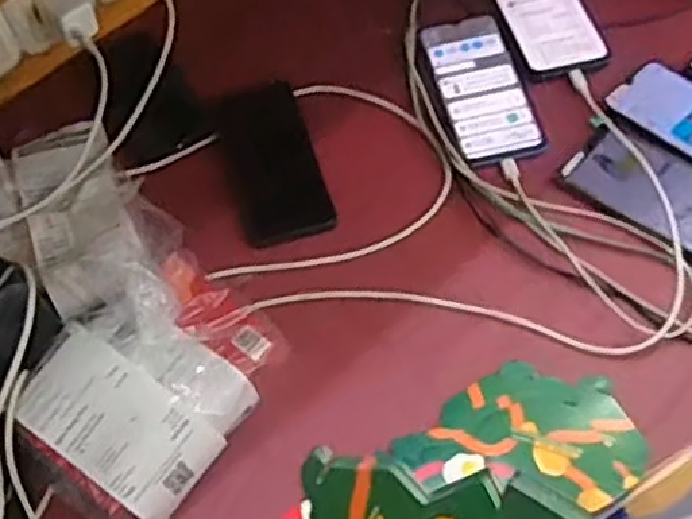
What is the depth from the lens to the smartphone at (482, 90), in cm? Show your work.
Opposite edges: (450, 23), (504, 160)
Actual span across the line of sight ≈ 13.2 cm
Span in pixels = sqrt((504 - 450)^2 + (160 - 23)^2) = 147 px
Focal length ≈ 890 px
Depth = focal length * actual span / span in pixels = 890 * 13.2 / 147 = 79.9 cm
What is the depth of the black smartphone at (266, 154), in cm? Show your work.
Opposite edges: (245, 88), (295, 241)
Actual span across the line of sight ≈ 14.1 cm
Span in pixels = sqrt((295 - 245)^2 + (241 - 88)^2) = 161 px
Depth = focal length * actual span / span in pixels = 890 * 14.1 / 161 = 77.9 cm
